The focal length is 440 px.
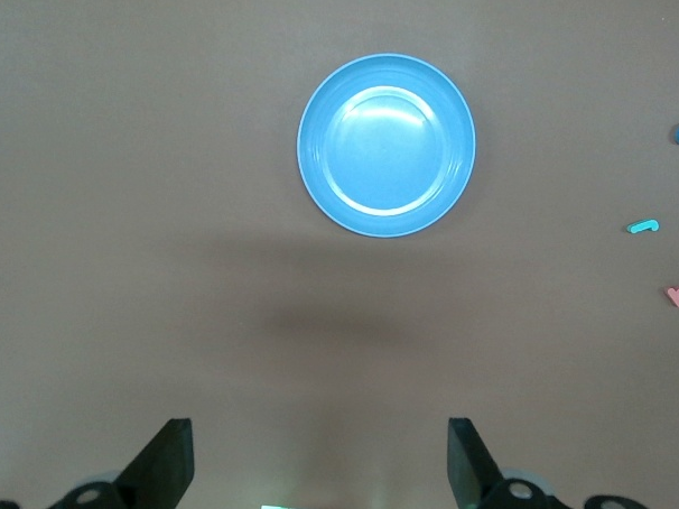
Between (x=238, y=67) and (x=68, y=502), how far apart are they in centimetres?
47.2

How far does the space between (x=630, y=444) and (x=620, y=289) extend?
0.23 metres

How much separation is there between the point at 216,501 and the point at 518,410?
44.5cm

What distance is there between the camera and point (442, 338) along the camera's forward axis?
0.55 metres

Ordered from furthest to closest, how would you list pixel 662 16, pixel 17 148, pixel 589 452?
pixel 589 452 > pixel 17 148 > pixel 662 16

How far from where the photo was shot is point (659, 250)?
0.52m

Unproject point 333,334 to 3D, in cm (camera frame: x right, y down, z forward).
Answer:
(-0.8, 10.3, 55.6)

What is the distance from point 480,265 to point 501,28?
0.875 feet

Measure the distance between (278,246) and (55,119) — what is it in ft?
0.96

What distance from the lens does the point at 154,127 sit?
1.657 feet

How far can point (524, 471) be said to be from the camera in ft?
1.96

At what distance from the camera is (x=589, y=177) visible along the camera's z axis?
0.51m

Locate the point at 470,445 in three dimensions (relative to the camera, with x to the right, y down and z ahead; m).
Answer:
(0.038, 0.056, 0.125)

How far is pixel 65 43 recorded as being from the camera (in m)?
0.49

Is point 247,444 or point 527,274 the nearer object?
point 527,274

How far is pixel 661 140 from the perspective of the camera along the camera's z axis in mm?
493

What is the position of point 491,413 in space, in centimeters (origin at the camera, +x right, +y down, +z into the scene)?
(20.5, 21.4, 57.5)

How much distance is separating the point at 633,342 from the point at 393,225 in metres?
0.35

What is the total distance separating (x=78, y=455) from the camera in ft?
2.00

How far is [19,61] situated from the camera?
1.617 feet

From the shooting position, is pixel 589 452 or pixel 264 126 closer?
pixel 264 126

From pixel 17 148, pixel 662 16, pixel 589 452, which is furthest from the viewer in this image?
pixel 589 452

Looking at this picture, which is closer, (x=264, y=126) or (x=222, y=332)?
(x=264, y=126)
